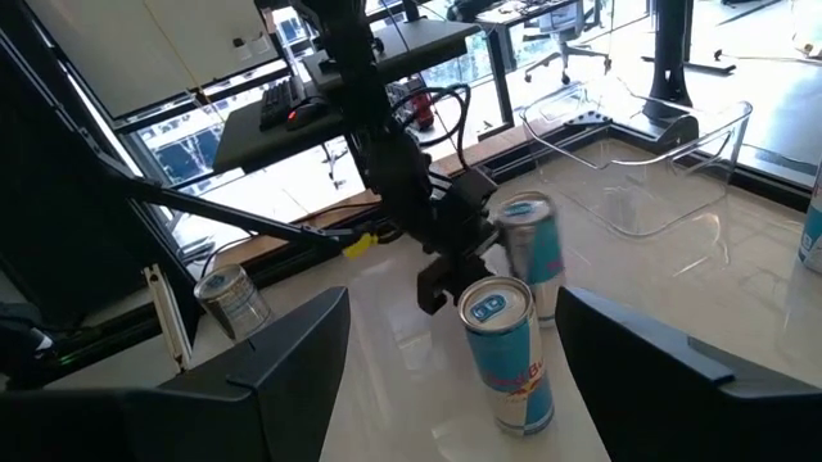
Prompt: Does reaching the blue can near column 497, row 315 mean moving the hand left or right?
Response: right

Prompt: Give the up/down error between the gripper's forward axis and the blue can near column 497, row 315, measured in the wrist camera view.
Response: down: 9.6 cm

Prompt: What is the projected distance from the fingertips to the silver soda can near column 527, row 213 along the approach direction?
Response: about 25.1 cm

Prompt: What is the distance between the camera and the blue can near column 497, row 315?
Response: about 28.3 cm

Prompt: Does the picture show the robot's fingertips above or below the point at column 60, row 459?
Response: above

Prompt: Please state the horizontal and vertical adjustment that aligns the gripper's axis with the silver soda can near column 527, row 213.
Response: right: 8.4 cm, down: 5.7 cm

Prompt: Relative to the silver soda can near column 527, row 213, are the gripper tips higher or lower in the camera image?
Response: lower

